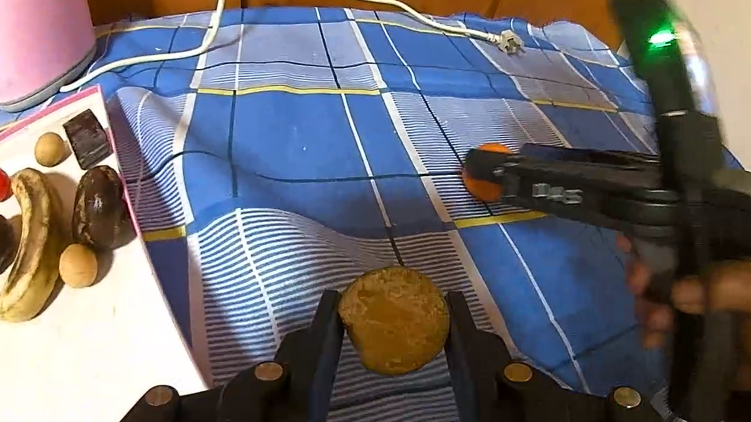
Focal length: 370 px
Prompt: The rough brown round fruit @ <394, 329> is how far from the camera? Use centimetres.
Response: 9.9 centimetres from the camera.

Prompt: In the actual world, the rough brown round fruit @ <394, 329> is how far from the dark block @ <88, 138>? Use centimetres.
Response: ~23.2 centimetres

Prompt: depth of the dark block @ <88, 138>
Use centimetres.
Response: 18.1 centimetres or so.

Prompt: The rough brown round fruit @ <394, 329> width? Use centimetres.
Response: Around 3.0 centimetres, I'd say.

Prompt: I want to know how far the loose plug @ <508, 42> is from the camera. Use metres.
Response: Around 0.463 metres.

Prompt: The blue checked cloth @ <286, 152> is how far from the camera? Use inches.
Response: It's roughly 9.9 inches from the lens.

